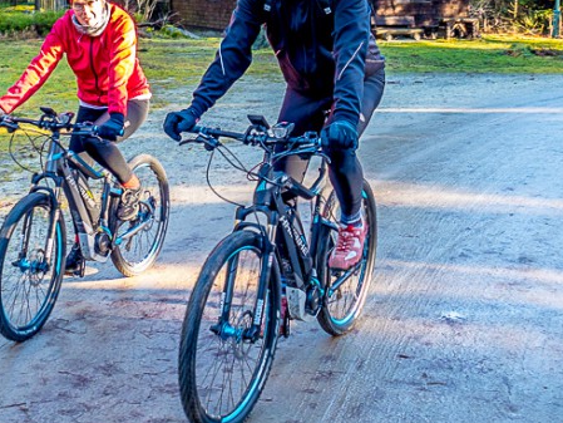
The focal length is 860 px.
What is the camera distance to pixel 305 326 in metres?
5.06

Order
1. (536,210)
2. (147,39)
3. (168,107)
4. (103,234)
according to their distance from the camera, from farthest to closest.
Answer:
(147,39) → (168,107) → (536,210) → (103,234)

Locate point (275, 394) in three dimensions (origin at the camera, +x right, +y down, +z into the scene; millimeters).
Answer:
(-40, 867, 4212)

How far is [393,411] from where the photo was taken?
406cm

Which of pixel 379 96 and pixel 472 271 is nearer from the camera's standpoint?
pixel 379 96

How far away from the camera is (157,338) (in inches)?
189

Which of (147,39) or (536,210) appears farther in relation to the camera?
(147,39)

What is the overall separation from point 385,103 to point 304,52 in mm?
10061

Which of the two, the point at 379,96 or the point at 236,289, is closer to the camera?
the point at 236,289

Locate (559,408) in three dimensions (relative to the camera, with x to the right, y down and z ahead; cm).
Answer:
(125, 88, 414)

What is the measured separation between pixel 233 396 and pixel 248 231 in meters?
0.72

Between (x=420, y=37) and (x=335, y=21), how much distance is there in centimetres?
3151

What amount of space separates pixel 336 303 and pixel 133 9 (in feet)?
99.4

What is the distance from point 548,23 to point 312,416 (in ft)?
138

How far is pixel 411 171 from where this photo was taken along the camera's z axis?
8.87m

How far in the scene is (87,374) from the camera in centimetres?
434

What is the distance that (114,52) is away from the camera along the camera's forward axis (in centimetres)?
530

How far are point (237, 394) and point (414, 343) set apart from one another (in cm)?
130

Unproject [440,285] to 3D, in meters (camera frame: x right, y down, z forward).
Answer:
(1.00, 0.46, 5.68)

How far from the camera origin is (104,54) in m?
5.33

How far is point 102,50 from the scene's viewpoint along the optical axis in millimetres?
5326

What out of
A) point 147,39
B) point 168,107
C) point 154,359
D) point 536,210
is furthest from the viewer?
point 147,39

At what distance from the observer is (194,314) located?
344cm
